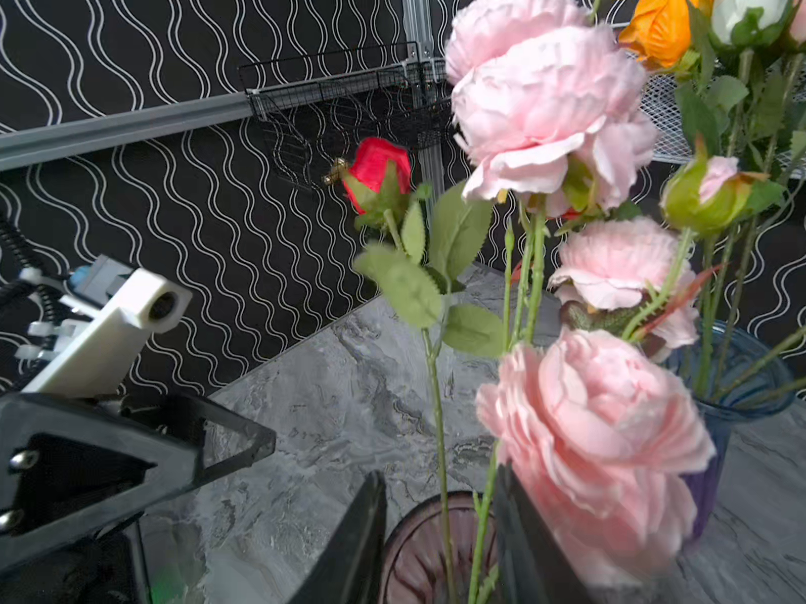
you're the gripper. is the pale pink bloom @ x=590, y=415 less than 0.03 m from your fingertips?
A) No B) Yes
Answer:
A
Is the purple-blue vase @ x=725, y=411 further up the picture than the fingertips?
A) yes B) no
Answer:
A
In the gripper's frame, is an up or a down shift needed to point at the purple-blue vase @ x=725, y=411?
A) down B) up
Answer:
A
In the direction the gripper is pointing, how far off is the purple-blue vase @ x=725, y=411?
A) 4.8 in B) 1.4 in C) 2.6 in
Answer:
A
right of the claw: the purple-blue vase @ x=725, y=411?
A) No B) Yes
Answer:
B
